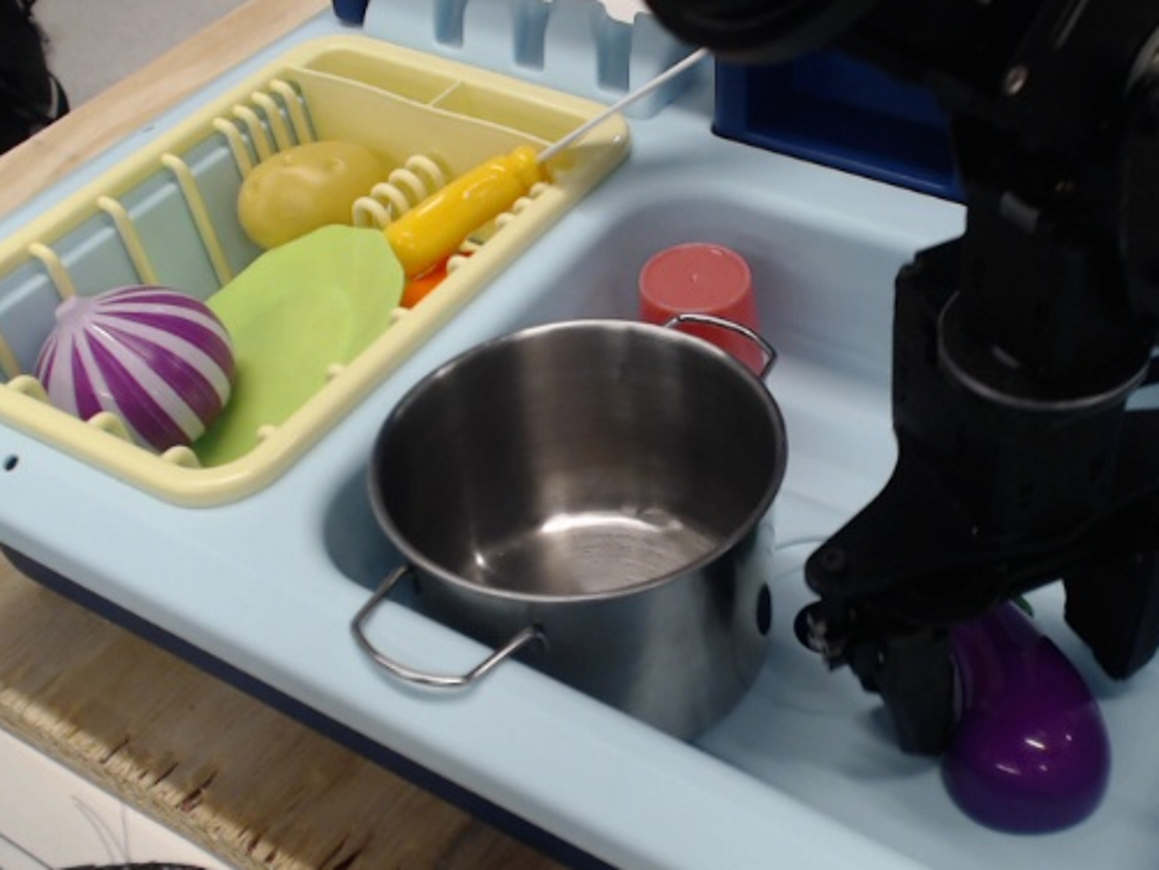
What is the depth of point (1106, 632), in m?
0.345
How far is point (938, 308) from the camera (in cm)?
27.7
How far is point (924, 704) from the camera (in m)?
0.310
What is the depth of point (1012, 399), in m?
0.256
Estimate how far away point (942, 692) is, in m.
0.310
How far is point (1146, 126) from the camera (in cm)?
20.9
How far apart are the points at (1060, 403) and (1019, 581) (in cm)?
6.8
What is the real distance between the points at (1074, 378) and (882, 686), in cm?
8.7
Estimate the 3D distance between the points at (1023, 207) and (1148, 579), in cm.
11.4
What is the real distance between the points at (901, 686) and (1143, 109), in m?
0.138
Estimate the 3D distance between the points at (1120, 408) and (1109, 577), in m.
0.073
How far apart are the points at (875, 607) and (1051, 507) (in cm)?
4.2
